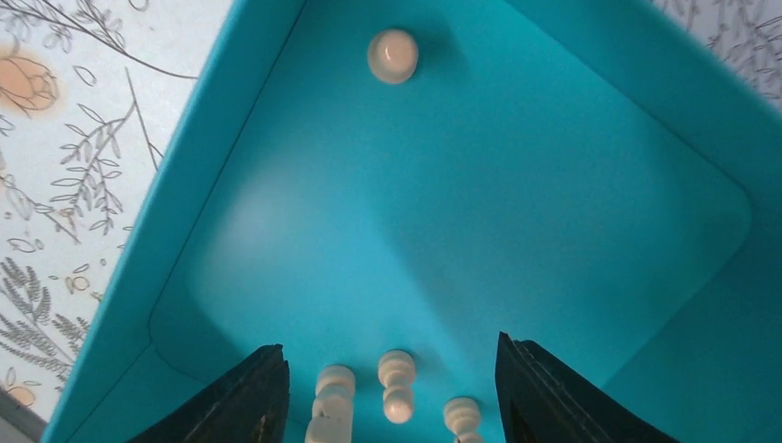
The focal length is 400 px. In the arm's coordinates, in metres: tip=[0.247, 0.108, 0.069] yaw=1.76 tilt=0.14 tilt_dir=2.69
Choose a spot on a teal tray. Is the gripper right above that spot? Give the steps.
Teal tray: pixel (530, 196)
Spot straight below the gripper: (389, 263)
Gap right in the picture: about 0.052 m
Gap up in the picture: about 0.025 m
Picture right, in the arm's axes = (cos(yaw), sin(yaw)) = (cos(1.76), sin(1.76)) = (-0.188, 0.982)
Picture up, in the arm's axes = (-sin(yaw), cos(yaw)) = (-0.982, -0.188)
Move = gap right * picture right + gap up * picture up = 0.052 * (-0.188, 0.982) + 0.025 * (-0.982, -0.188) = (-0.034, 0.046) m
New position = tip + move = (0.247, 0.108) + (-0.034, 0.046) = (0.213, 0.154) m
Length of the move = sqrt((-0.034)^2 + 0.046^2) = 0.057 m
Lined up (within 0.02 m)? 0.057 >= 0.02, so no
